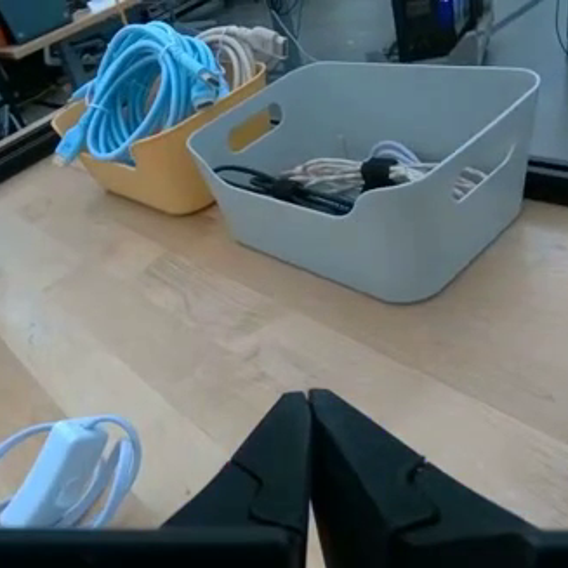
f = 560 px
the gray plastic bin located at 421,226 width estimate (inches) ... 7.8
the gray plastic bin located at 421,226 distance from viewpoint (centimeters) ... 28.3
